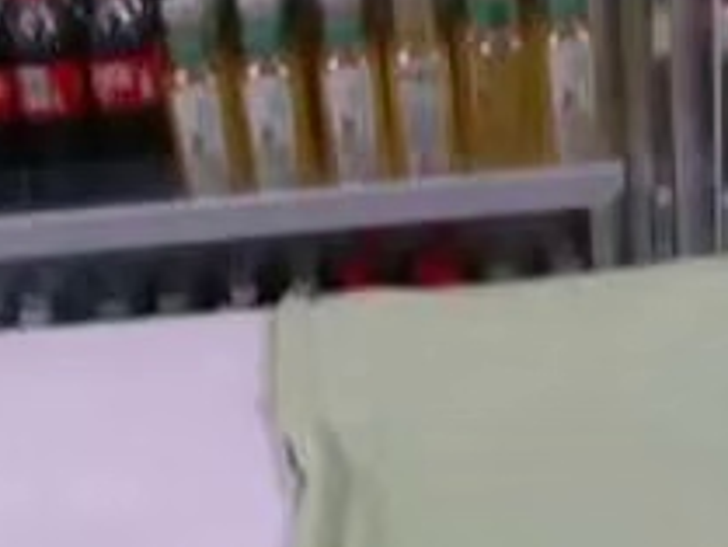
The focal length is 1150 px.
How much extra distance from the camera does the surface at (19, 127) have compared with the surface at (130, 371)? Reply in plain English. How much farther the surface at (19, 127) is than the surface at (130, 371) from the camera: 572 mm.
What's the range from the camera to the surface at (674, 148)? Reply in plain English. The depth at the surface at (674, 148) is 1001 mm.
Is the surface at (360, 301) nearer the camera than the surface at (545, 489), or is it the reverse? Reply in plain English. Between the surface at (545, 489) and the surface at (360, 301), the nearer to the camera turns out to be the surface at (545, 489).
